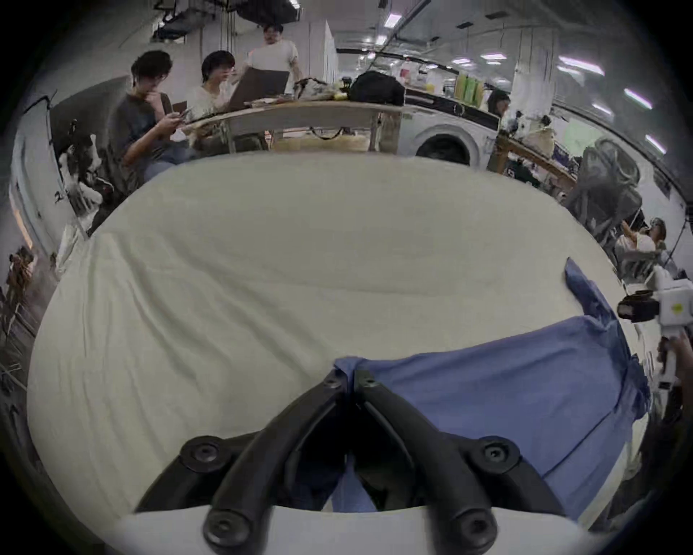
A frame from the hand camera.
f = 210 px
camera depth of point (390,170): 50.3 centimetres
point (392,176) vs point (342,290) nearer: Point (342,290)
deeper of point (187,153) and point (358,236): Point (187,153)
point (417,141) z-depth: 88.5 centimetres
